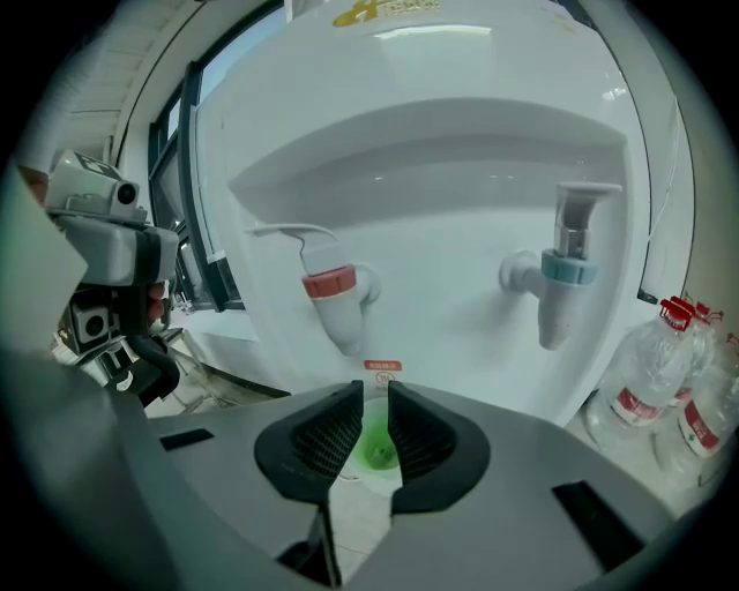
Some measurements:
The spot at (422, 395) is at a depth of 80 millimetres.
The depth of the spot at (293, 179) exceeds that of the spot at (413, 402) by 125 millimetres.
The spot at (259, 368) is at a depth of 889 millimetres.
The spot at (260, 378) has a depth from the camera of 922 millimetres.
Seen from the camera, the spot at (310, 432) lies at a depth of 62 millimetres.
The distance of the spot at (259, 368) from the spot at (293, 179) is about 1068 millimetres.
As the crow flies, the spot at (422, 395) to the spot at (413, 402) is 9 millimetres.
